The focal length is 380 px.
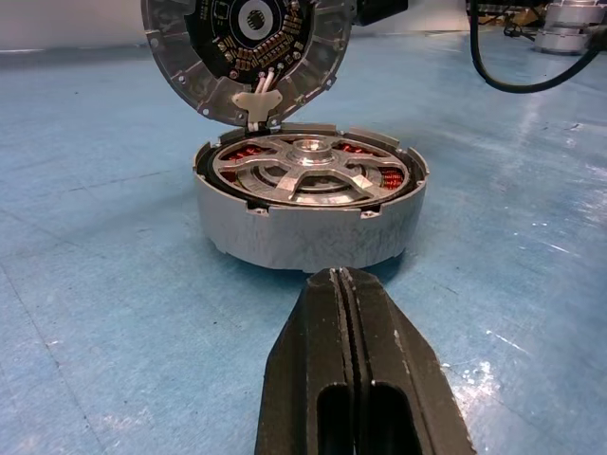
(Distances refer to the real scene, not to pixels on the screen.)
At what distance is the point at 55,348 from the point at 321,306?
85mm

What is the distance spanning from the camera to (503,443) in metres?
0.095

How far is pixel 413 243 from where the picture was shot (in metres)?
0.169

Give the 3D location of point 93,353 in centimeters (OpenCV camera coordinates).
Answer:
(-6.2, 3.5, 10.8)

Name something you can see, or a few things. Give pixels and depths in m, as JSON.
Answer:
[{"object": "motor housing", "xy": [309, 224], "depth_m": 0.124}, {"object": "spoked rotor", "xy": [309, 176], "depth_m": 0.150}, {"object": "lid", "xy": [248, 53], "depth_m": 0.175}]

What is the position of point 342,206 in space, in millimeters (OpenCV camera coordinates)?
(13, -9, 129)

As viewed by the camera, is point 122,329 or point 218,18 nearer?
point 122,329

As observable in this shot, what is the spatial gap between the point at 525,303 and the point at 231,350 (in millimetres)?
110

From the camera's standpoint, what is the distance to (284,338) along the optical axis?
75mm

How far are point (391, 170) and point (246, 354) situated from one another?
99 millimetres

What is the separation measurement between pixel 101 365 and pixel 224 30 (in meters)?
0.147

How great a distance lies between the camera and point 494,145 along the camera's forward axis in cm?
27.9

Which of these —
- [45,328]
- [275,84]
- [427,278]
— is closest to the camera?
[45,328]

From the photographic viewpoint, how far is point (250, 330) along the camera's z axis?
0.119 metres

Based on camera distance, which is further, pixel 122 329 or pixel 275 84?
pixel 275 84

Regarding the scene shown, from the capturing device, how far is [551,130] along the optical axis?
0.321m

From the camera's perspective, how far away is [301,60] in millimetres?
184

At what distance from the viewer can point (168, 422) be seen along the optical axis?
0.092 m
